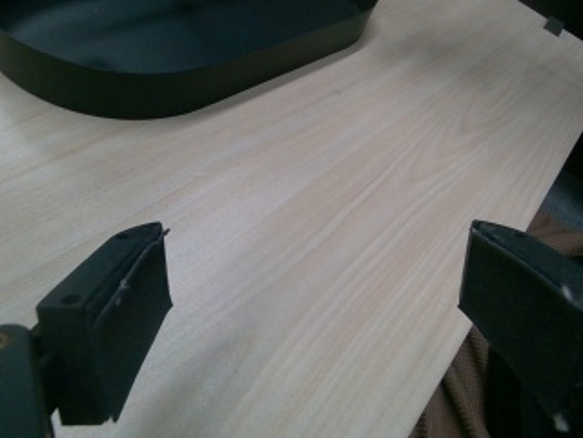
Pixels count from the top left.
Prompt: Could you estimate how far the surface at x=281, y=291 is from the camera? Tell me briefly.
Response: Looks like 7.0 inches.

Prompt: Using depth, how far is the surface at x=281, y=291 from the surface at x=11, y=106? Tell me briefly.
Response: 6.2 inches or so.

Prompt: camera to the surface at x=443, y=62 distance pls
Tell me briefly.
Response: It's roughly 13.7 inches from the lens.

